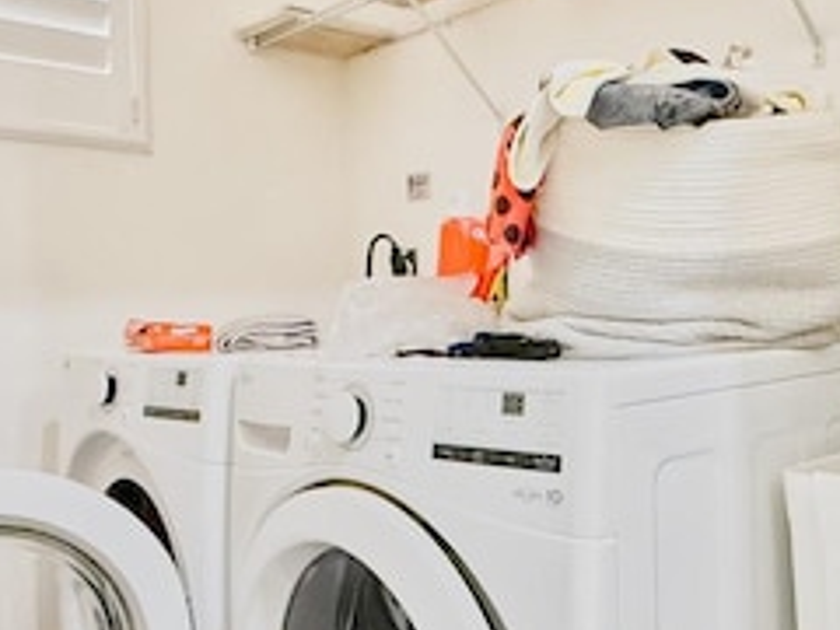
Please give distance of the white front-load washer at (187, 509) from the clothes on dryer top at (638, 103). I need it in metres. Answer in a sentence.
=> The estimated distance from the clothes on dryer top at (638, 103) to the white front-load washer at (187, 509) is 0.87 metres.
How far away from the viewer does the white front-load washer at (187, 509) sit (metres)? Answer in a sentence.
=> The distance between the lens and the white front-load washer at (187, 509) is 1.61 metres.
Report the depth value at the clothes on dryer top at (638, 103). I need it in metres. Answer in a sentence.
=> The camera depth at the clothes on dryer top at (638, 103) is 1.36 metres.
Depth estimate for the spot at (530, 621), please. I need it in metres. Answer in a sentence.
=> The camera depth at the spot at (530, 621) is 1.15 metres.
how far apart the spot at (281, 621) and the spot at (523, 5)
I need it in metres. Answer in a sentence.
=> The segment joining the spot at (281, 621) and the spot at (523, 5) has a length of 1.43 metres.
i need the depth for the spot at (281, 621)
I need it in metres. Answer in a sentence.
=> From the look of it, the spot at (281, 621) is 1.47 metres from the camera.
